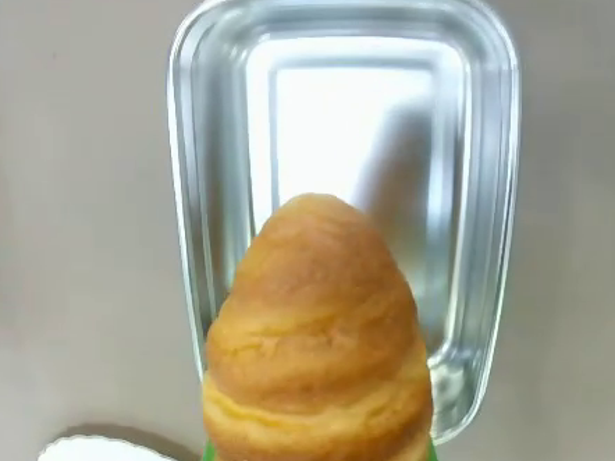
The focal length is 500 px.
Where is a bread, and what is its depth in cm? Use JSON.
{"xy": [317, 383], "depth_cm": 9.2}
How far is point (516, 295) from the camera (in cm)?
23.4
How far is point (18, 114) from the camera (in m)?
0.25
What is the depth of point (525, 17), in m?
0.18
